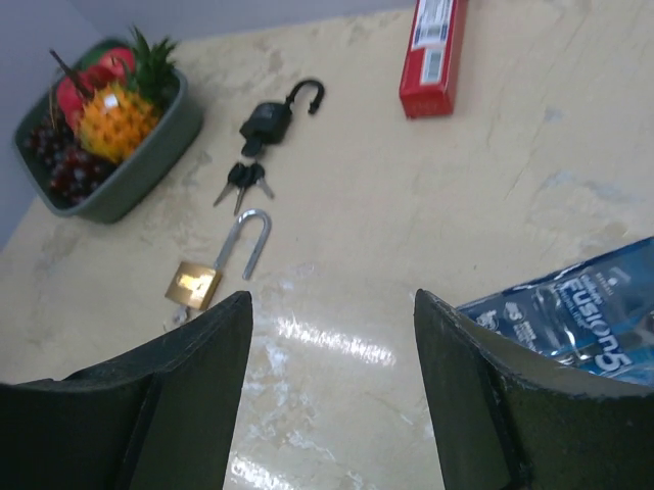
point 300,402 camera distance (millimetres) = 348
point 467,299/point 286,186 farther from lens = point 286,186
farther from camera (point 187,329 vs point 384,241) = point 384,241
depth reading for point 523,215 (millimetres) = 341
